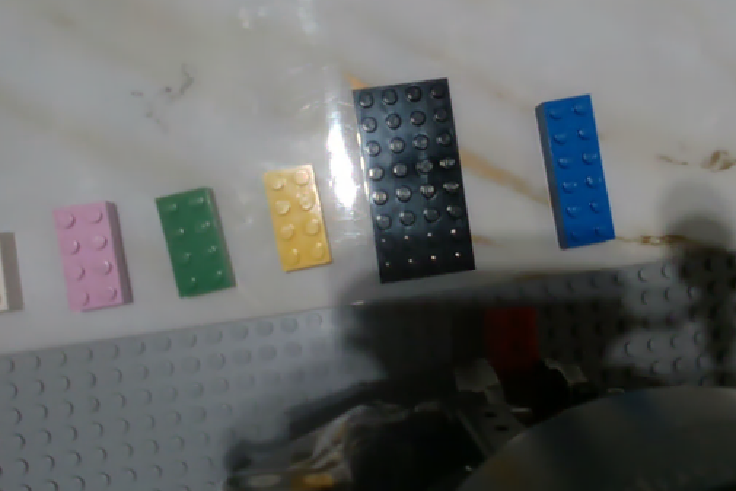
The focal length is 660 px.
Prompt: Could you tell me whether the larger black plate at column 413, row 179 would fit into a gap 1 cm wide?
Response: no

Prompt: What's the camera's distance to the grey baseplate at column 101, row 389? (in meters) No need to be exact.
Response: 0.21 m

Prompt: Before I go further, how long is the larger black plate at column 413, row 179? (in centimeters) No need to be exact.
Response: 6 cm

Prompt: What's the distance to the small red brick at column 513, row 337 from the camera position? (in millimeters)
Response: 213 mm

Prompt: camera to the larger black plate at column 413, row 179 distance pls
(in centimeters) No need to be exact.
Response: 22 cm

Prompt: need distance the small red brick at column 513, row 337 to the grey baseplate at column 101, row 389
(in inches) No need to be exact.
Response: 5 in

